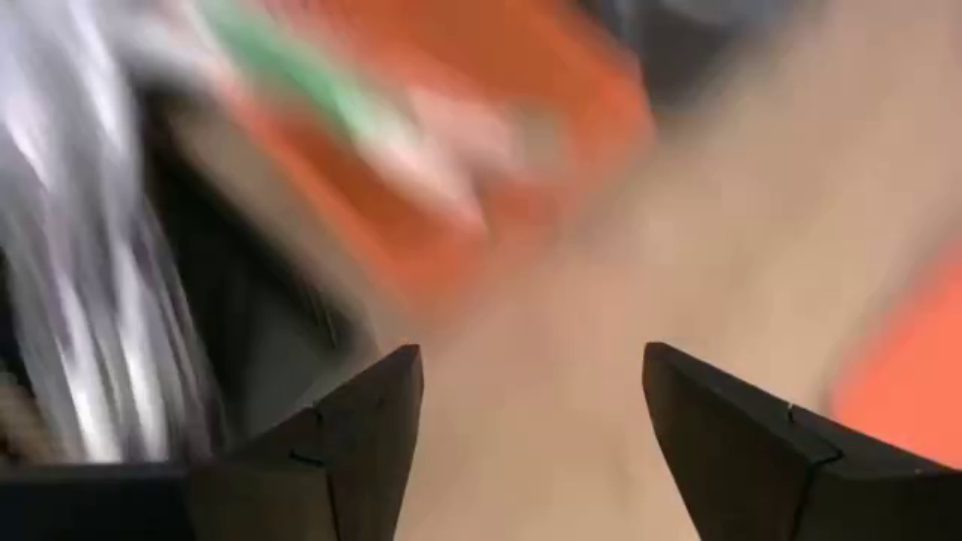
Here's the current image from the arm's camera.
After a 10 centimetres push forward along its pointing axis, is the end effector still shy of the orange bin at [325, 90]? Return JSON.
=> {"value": false}
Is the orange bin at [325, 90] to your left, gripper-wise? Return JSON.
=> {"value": true}
